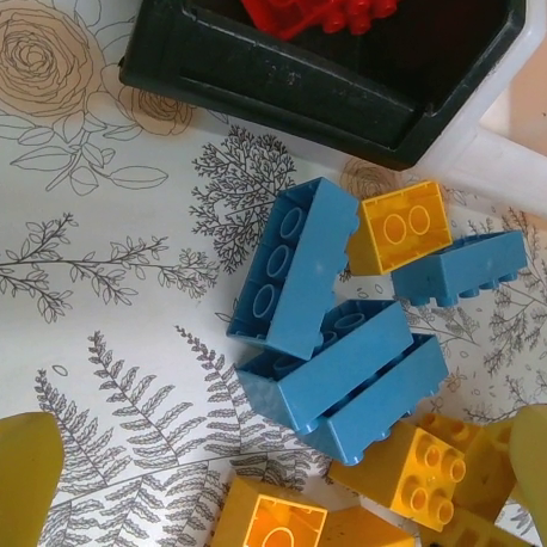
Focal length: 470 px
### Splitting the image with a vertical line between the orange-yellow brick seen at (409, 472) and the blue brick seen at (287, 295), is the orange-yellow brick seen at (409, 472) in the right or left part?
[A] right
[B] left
A

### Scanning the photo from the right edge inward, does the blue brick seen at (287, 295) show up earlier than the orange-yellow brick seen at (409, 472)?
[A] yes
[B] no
B

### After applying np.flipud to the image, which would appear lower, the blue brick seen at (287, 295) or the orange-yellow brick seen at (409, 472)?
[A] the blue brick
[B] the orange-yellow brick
A

